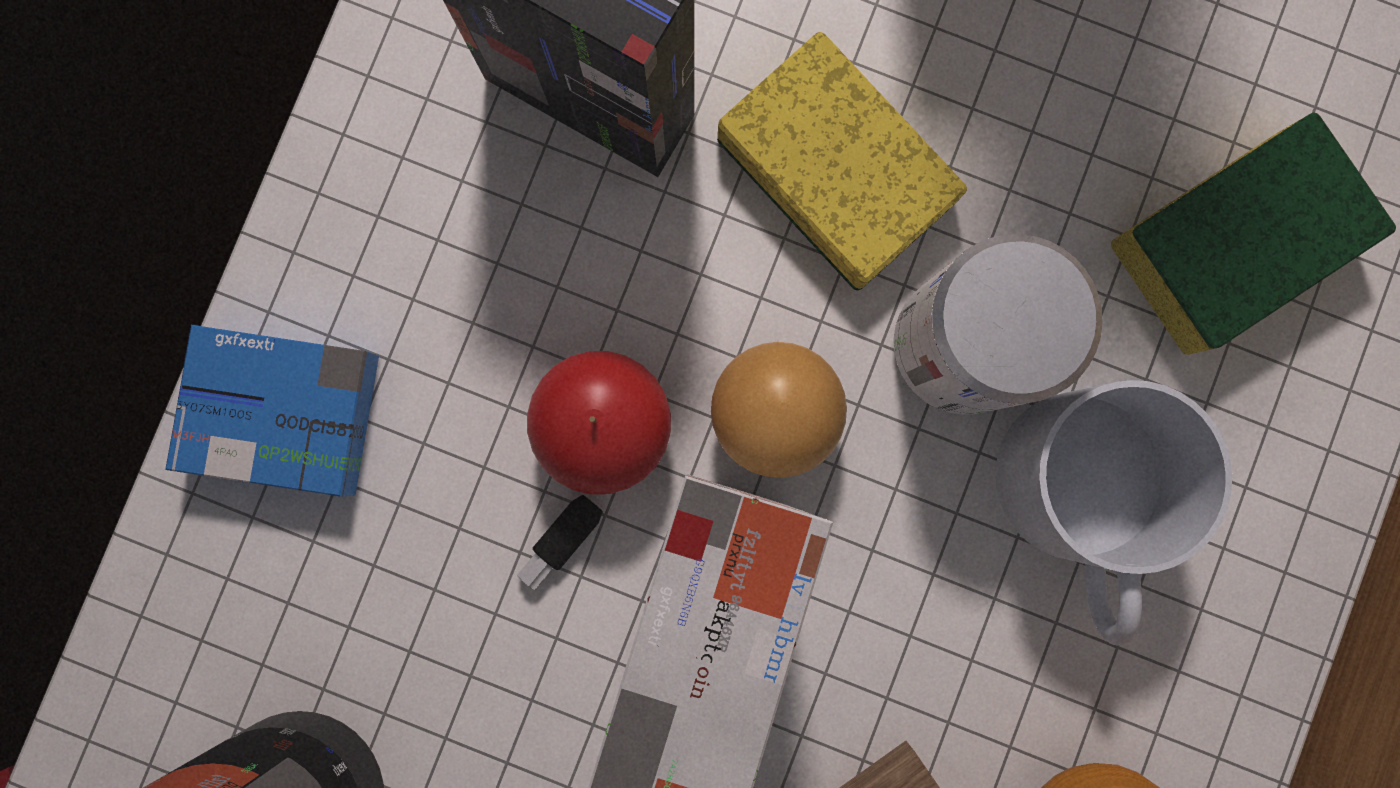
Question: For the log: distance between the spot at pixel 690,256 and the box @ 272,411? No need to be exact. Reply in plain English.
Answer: About 225 millimetres.

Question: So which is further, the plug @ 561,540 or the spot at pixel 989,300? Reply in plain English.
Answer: That would be the plug @ 561,540.

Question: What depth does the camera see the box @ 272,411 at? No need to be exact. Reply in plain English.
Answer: Approximately 598 millimetres.

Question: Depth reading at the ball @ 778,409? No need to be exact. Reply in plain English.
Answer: Close to 560 millimetres.

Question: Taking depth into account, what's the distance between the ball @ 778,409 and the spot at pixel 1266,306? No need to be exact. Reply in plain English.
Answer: I get 249 millimetres.

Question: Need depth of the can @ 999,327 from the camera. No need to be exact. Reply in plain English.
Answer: The can @ 999,327 sits about 520 millimetres away.

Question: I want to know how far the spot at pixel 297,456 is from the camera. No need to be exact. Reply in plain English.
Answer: It's roughly 597 millimetres from the lens.

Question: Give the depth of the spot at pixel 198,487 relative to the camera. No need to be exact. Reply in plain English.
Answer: Looks like 623 millimetres.

